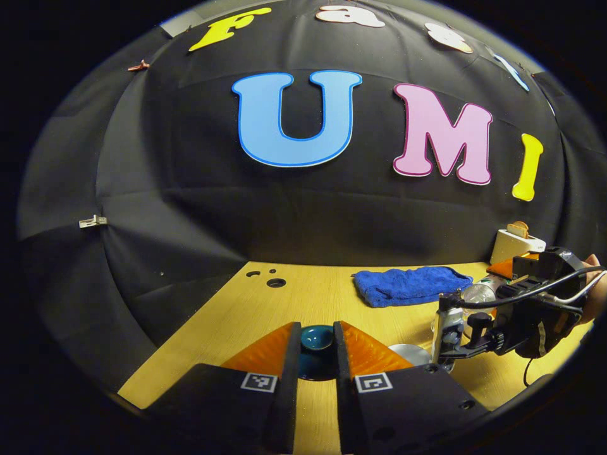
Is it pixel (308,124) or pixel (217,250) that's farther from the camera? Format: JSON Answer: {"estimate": "pixel (217,250)"}
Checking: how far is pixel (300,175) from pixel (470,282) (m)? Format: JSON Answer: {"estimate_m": 0.563}
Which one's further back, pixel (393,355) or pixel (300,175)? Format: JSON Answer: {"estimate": "pixel (300,175)"}
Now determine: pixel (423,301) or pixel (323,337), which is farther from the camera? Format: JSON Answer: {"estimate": "pixel (423,301)"}
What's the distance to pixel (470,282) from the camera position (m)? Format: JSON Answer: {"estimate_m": 0.399}
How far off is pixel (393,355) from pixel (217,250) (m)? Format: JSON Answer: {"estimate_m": 0.652}
